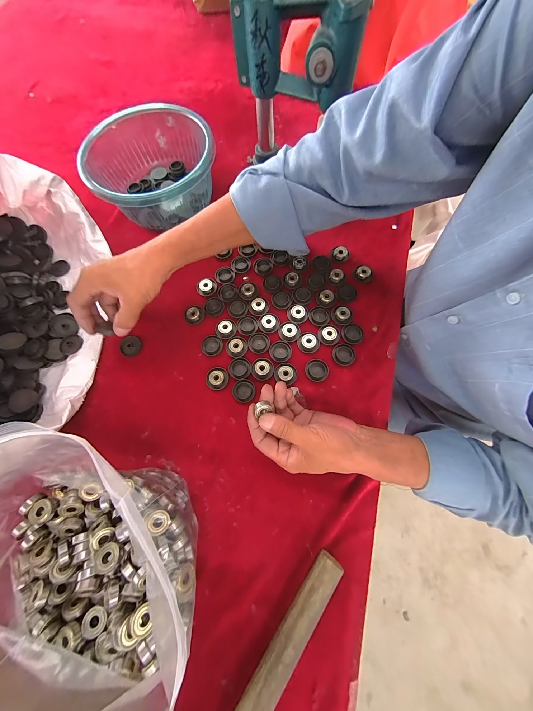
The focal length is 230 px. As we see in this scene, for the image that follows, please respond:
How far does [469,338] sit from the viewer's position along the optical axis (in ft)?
0.915

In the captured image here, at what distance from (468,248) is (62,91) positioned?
960 millimetres

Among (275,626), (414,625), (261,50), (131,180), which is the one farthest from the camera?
(414,625)

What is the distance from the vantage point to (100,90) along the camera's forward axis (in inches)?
21.91

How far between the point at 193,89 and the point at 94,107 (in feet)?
0.774

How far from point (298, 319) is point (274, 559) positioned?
1.035 feet

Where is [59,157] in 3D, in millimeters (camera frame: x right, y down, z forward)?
(-438, -419, 478)

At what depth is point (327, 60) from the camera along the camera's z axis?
27.5cm

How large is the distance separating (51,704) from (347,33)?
67.3 centimetres

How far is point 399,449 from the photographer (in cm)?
26.3

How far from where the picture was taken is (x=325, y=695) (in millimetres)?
238

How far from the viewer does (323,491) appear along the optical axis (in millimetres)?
293

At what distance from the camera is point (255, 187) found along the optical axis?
261mm

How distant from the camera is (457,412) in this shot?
1.231ft

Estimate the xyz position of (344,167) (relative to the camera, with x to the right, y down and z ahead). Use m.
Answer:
(0.084, -0.204, 0.244)

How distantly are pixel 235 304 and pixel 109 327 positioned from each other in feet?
0.599

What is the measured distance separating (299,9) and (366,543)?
637 mm

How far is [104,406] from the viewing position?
0.332m

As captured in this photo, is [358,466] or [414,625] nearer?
[358,466]

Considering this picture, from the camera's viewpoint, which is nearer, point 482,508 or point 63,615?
point 63,615

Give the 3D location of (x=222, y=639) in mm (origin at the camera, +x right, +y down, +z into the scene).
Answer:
(-50, 321, 255)

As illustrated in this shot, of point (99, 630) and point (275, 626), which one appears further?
point (275, 626)

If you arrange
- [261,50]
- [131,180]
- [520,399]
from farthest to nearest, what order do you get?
[131,180] > [261,50] > [520,399]
